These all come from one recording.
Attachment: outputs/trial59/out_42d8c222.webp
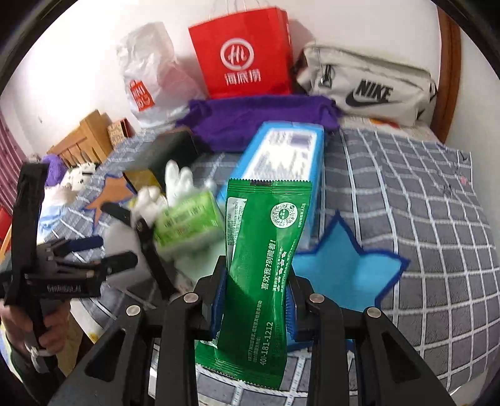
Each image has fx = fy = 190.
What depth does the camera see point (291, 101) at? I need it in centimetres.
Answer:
Approximately 39.5 cm.
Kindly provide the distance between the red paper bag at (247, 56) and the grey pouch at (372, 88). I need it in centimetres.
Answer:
Approximately 29.5 cm.
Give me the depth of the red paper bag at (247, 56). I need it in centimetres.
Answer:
34.3 cm, roughly.
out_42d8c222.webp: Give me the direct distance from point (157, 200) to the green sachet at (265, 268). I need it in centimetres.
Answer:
Close to 19.1 cm.
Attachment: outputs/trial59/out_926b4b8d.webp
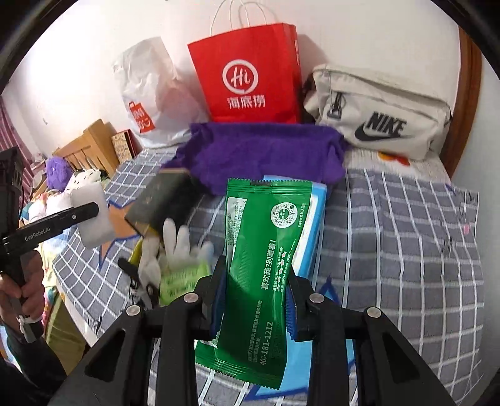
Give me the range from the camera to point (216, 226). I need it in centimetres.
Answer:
About 29.8 cm.
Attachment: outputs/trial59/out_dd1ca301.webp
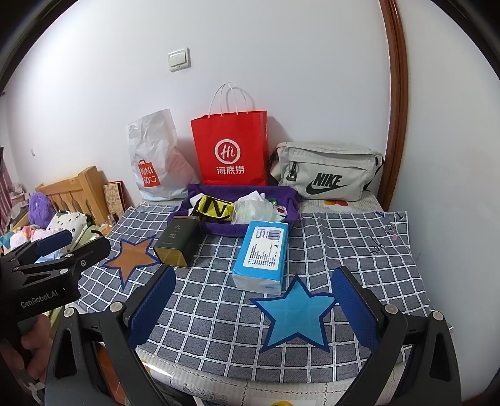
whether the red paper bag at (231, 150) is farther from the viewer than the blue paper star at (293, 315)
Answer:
yes
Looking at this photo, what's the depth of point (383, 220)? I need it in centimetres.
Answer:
Looks like 48.6 cm.
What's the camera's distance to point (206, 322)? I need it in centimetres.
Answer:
Maybe 30.1 cm.
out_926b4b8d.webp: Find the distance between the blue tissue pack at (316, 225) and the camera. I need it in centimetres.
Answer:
I'd say 20.6 cm.
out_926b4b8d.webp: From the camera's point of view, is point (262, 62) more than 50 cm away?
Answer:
no
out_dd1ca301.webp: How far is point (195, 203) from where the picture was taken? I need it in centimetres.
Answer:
Depth: 58.5 cm.
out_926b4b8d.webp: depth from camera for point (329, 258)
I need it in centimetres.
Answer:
It's about 23.3 cm away.
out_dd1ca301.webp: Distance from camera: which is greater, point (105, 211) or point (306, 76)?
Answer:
It would be point (105, 211).
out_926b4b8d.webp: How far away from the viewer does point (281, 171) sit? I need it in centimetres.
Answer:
34.3 cm, roughly.
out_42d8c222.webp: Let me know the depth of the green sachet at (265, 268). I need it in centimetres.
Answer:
The green sachet at (265, 268) sits about 9.7 cm away.
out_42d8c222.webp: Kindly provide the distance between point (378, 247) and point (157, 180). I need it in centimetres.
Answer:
Around 29.0 cm, point to point.
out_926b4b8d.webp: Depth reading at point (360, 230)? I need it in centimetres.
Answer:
Roughly 24.4 cm.
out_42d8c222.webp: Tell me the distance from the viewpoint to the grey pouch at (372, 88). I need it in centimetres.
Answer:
Maybe 29.6 cm.
